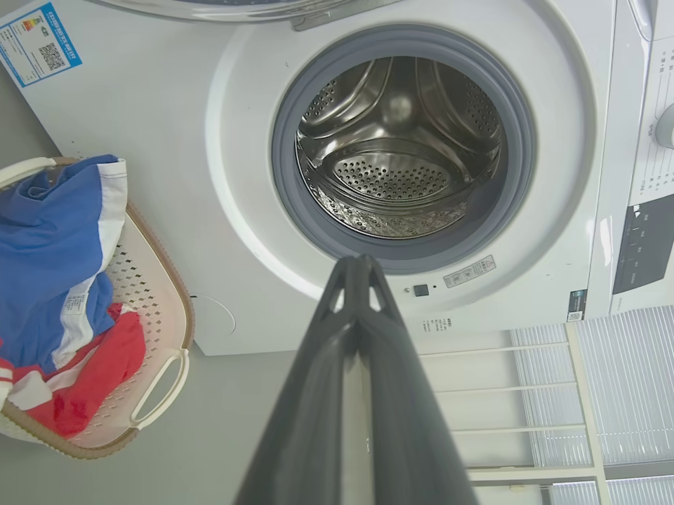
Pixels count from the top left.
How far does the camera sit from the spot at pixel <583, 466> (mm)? 1589 millimeters.
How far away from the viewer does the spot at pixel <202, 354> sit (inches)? 30.1 inches.
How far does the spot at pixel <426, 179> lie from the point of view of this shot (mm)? 853 millimeters.
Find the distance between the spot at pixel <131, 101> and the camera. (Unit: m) 0.445 meters.
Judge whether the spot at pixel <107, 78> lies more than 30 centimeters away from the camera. Yes.
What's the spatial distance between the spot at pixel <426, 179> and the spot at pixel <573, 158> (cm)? 46.9 centimeters.
